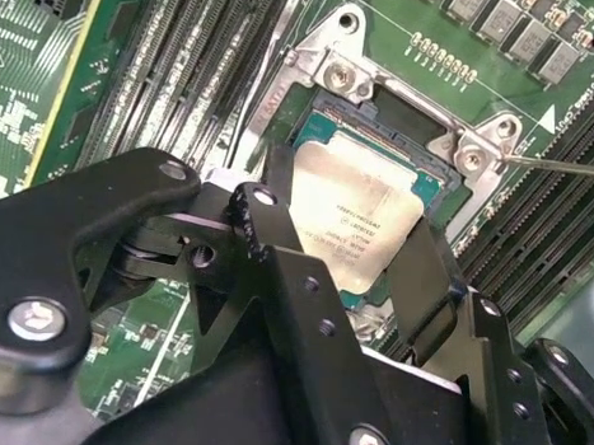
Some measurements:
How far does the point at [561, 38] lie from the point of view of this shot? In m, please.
0.136 metres
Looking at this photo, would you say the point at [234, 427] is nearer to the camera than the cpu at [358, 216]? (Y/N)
Y
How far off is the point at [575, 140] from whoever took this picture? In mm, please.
147 millimetres
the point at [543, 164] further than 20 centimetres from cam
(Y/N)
N
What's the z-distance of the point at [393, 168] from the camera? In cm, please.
14.7 centimetres
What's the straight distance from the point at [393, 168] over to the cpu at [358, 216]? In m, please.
0.018 metres
